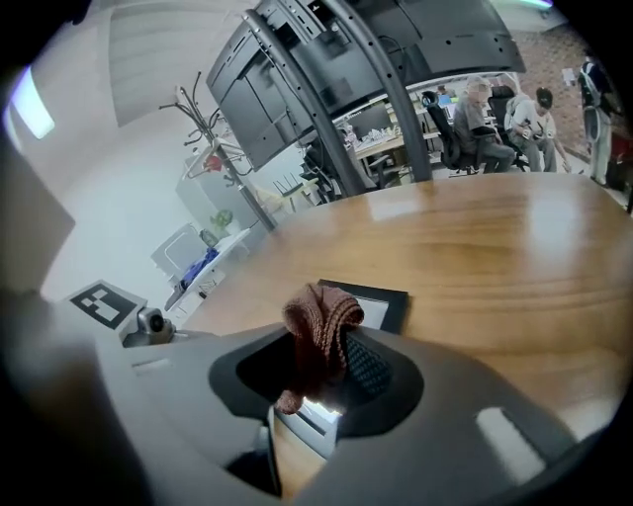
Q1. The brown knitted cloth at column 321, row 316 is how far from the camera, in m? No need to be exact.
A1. 0.09 meters

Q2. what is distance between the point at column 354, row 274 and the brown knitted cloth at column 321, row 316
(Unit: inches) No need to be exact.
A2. 5 inches

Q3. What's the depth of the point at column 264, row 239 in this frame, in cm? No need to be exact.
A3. 55 centimeters

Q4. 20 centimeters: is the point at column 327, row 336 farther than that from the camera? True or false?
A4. false

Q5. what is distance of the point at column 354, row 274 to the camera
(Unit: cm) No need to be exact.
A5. 20 centimeters

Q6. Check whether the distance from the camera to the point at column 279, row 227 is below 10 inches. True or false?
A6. false

